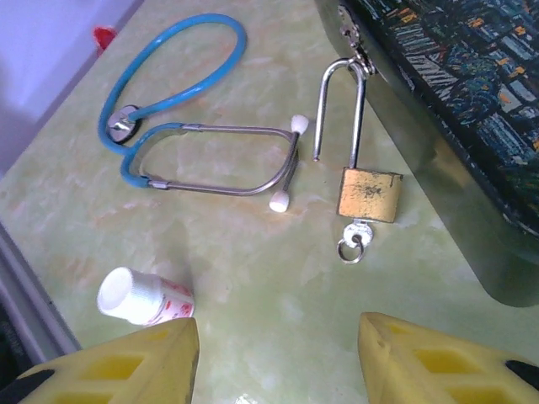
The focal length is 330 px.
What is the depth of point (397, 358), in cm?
6.6
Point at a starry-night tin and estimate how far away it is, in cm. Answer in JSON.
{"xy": [455, 100], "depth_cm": 9.8}
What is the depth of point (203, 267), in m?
0.219
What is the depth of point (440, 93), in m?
0.101
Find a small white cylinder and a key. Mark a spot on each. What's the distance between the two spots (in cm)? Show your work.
Small white cylinder: at (139, 296), depth ≈ 17.3 cm
Key: at (354, 239), depth ≈ 18.0 cm
Difference across the image ≈ 11.9 cm
Depth difference = 18.0 - 17.3 = 0.7 cm
Distance = sqrt(difference across the image^2 + depth difference^2) = sqrt(11.9^2 + 0.7^2) = 11.9 cm
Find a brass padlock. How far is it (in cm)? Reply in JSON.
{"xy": [370, 194], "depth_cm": 16.7}
